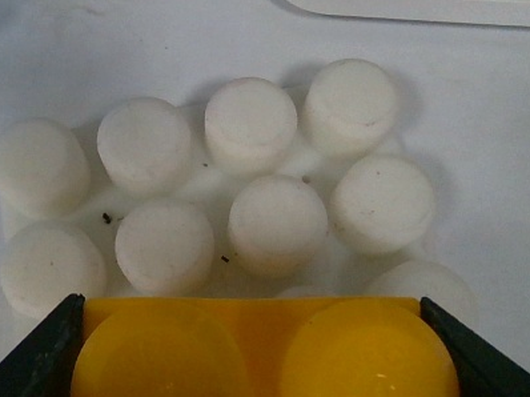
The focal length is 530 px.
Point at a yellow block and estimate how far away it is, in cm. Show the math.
Position in the image: (192, 388)
Opposite edges: (72, 392), (457, 392)
Span in pixels = 457 - 72 = 385 px
Physical span ≈ 5.5 cm
Distance = focal length * physical span / span in pixels = 530 * 5.5 / 385 = 7.6 cm
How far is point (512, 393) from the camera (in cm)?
7.5
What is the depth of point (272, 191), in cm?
14.4
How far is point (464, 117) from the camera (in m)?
0.181
